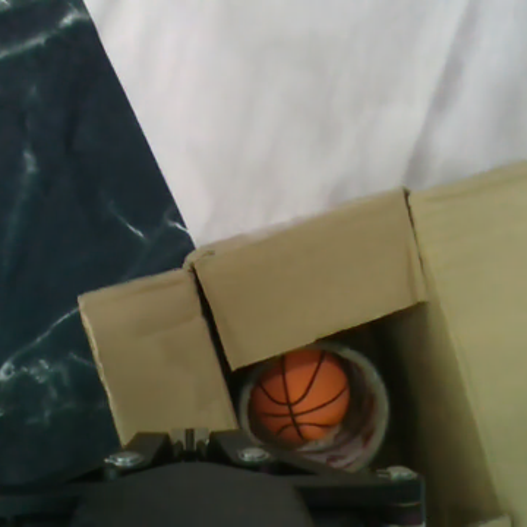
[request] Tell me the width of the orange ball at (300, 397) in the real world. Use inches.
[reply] 2 inches
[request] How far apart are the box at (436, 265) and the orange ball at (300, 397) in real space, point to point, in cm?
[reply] 12 centimeters
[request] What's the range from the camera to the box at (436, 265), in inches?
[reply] 12 inches
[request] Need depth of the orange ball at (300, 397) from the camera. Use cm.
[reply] 39 centimeters
